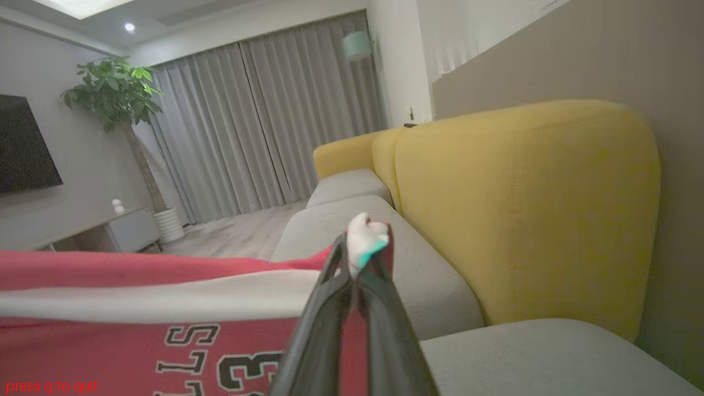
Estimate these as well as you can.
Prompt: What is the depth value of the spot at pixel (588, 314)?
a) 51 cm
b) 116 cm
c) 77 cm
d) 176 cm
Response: a

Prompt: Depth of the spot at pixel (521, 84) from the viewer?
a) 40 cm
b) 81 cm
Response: b

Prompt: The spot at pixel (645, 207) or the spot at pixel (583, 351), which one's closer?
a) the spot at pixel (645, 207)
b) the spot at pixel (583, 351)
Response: b

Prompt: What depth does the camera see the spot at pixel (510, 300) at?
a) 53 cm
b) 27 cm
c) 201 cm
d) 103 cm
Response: a

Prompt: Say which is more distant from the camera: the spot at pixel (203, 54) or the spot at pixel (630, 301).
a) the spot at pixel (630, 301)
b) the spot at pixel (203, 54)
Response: b

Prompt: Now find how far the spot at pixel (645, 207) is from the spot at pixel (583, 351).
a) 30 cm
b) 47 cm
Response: a

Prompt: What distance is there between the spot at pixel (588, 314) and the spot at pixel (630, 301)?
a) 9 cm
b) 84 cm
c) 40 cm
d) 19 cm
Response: a

